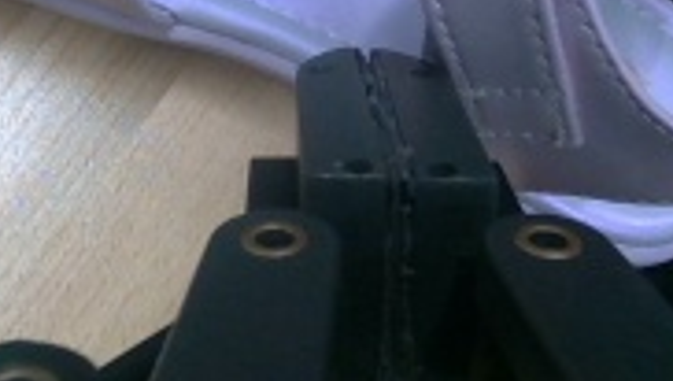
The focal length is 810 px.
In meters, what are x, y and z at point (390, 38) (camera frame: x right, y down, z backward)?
(0.008, -0.023, -0.120)

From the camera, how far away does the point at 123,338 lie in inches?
4.85

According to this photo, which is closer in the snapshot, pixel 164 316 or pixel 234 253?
pixel 234 253

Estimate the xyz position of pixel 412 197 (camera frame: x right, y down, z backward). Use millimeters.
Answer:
(7, 1, -79)

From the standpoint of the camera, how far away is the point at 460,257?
0.264 ft

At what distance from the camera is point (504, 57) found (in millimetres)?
88

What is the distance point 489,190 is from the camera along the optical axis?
3.10 inches

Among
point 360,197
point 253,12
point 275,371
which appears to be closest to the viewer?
point 275,371

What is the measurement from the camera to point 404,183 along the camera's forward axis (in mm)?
79

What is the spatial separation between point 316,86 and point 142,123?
4.3 cm

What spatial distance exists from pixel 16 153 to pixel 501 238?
82mm

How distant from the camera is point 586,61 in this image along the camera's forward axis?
0.289ft

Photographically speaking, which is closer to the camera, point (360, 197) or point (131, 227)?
point (360, 197)

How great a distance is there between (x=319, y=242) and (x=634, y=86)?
0.135ft

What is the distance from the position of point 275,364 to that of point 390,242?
25 mm

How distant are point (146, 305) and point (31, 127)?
0.109 ft

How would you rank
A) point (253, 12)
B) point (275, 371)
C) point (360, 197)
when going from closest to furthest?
1. point (275, 371)
2. point (360, 197)
3. point (253, 12)

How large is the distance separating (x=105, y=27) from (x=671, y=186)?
0.089 m

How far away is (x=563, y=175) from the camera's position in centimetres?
10.0

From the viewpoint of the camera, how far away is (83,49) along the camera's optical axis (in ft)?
0.423

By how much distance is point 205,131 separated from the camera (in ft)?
0.434

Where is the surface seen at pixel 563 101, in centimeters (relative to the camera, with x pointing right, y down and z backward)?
(2.5, -1.0, -8.9)

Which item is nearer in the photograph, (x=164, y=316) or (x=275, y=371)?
(x=275, y=371)
